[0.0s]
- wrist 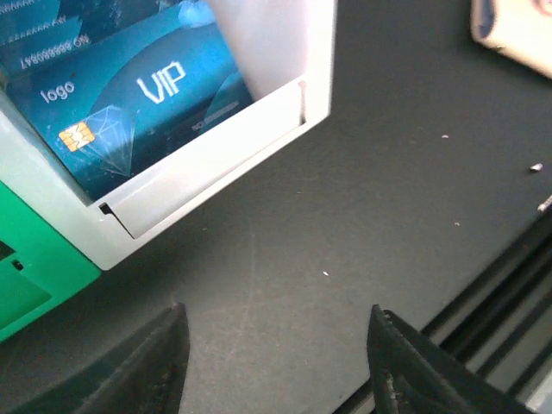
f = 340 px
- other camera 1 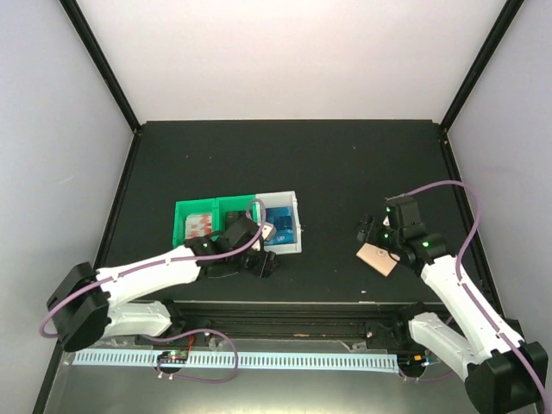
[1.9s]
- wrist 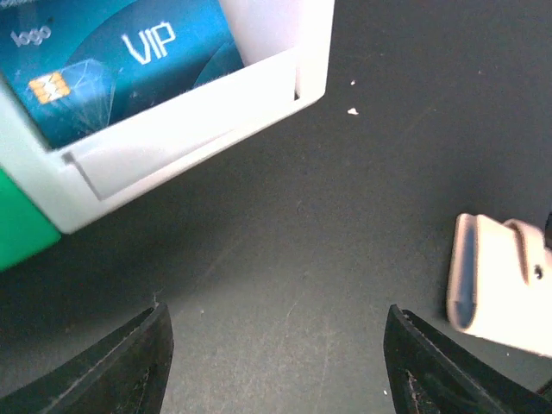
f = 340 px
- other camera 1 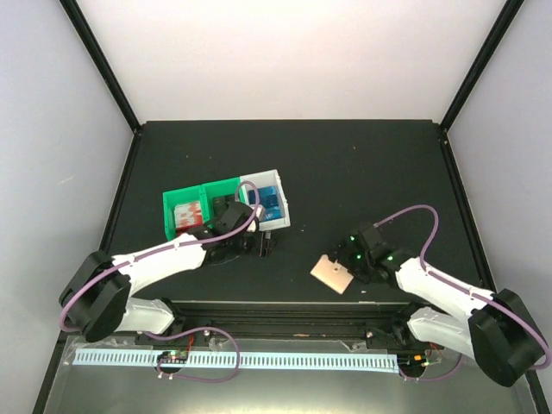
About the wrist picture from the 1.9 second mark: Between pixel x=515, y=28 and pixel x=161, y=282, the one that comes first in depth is pixel x=161, y=282.
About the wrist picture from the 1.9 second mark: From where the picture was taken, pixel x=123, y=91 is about 138 millimeters away.
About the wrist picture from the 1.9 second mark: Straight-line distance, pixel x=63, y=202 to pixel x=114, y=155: 21 millimeters.
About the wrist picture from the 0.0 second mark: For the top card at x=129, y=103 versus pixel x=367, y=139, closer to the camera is the top card at x=129, y=103.
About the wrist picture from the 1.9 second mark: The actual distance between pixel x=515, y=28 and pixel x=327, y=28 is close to 231 millimeters.
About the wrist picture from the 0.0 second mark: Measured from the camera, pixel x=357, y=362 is 195 millimeters away.
